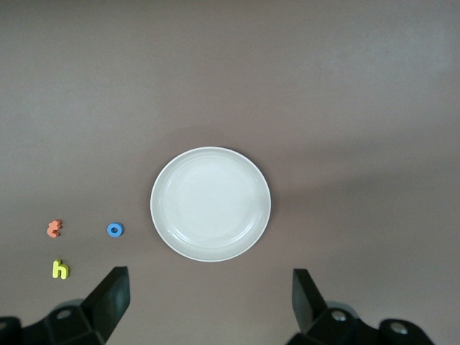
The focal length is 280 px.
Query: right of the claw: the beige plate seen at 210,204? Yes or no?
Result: No
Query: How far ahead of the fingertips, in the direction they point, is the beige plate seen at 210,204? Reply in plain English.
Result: Measured along the approach axis, the fingertips are short of the beige plate seen at 210,204 by 31.5 cm.
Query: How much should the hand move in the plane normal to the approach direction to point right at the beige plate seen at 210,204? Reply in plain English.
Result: To center the beige plate seen at 210,204 on the tool axis, the gripper moves 2.2 cm left and 3.0 cm down.
